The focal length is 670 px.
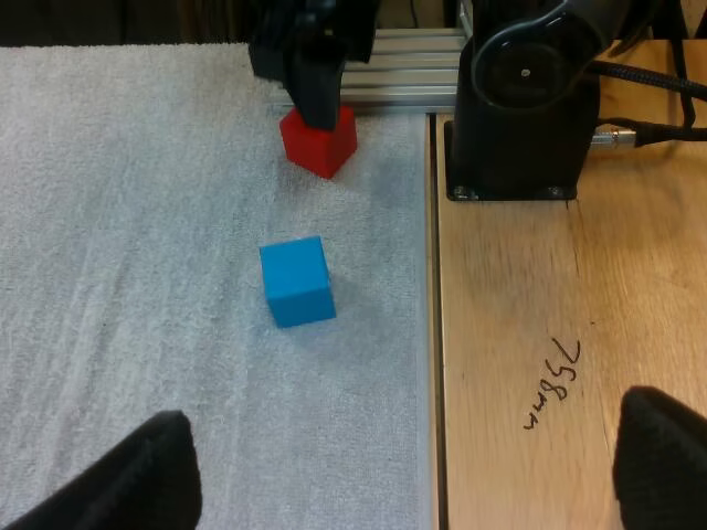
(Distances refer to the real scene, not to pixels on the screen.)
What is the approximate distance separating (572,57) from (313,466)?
26.0cm

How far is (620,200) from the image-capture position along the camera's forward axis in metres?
0.484

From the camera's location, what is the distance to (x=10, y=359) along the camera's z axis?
0.435m

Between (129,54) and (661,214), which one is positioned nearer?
(661,214)

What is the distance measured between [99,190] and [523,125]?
1.022 feet

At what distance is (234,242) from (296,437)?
6.01 inches

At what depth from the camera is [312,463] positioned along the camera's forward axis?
1.283 feet

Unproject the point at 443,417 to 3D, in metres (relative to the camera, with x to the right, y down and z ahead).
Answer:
(0.045, 0.084, 0.402)

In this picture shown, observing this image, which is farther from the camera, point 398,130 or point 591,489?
point 398,130

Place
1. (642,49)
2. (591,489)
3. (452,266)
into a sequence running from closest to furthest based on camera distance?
(591,489)
(452,266)
(642,49)

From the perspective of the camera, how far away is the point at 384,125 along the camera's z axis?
53.4 cm

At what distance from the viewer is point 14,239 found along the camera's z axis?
487 mm

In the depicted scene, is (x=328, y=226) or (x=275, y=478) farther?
(x=328, y=226)

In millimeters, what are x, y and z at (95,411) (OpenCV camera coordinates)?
(-166, 82, 414)

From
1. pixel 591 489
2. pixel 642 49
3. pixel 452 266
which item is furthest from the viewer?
pixel 642 49

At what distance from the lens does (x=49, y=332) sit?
0.444 meters

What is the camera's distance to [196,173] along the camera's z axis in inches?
20.25

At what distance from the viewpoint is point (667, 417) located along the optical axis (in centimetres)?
8.5

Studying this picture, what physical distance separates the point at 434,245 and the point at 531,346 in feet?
0.321

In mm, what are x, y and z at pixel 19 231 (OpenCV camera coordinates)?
(-251, -33, 490)

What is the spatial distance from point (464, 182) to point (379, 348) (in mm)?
142

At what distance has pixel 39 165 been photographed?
0.524 m

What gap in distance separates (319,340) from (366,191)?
12.6 cm
